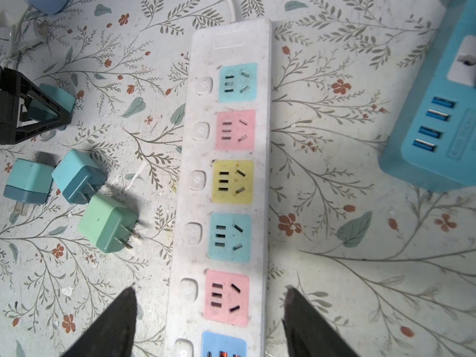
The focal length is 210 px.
Q1. In the wrist camera image, does the green adapter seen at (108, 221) need to be moved right or left to be at the white power strip?
A1. right

Q2. Image-space vertical direction needed to move the white power strip onto the green adapter: up or down?
A2. up

Q3. Is the green adapter too wide to fit between gripper fingers that open to 0.03m? (yes/no)
A3. Yes

